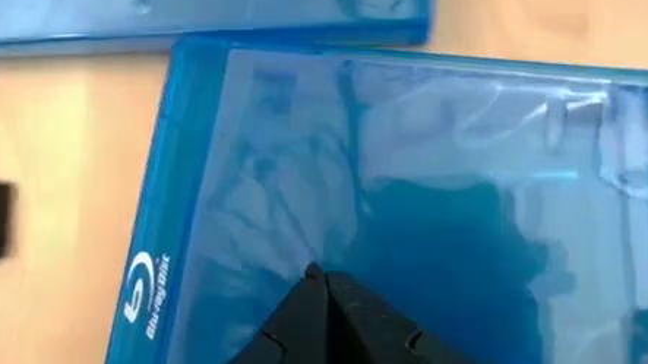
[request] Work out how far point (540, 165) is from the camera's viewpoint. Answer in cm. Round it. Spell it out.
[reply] Twelve centimetres.
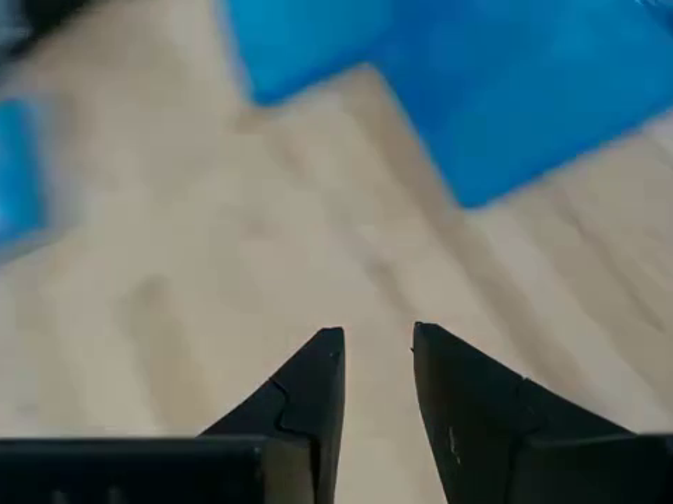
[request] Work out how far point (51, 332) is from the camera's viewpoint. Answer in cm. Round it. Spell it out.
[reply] Thirty-six centimetres.
